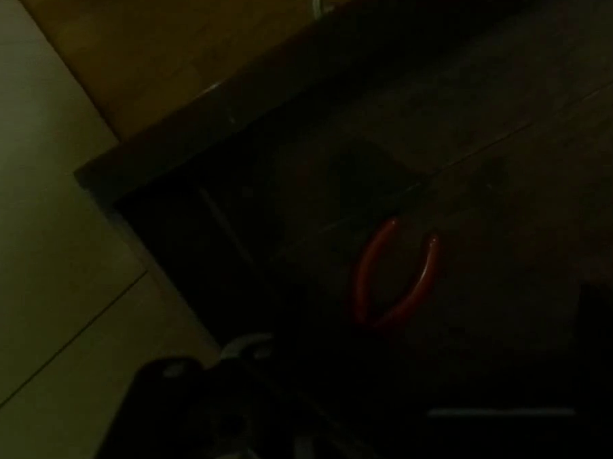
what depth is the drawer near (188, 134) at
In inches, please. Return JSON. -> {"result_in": 9.8}
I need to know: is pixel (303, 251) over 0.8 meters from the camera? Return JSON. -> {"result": false}
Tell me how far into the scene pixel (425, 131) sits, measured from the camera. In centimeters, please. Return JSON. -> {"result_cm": 29.9}
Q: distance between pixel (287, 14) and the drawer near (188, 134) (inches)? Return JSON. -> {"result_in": 34.7}
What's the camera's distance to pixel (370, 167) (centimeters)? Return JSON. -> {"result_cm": 31.6}
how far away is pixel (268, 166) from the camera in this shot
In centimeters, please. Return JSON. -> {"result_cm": 33.1}
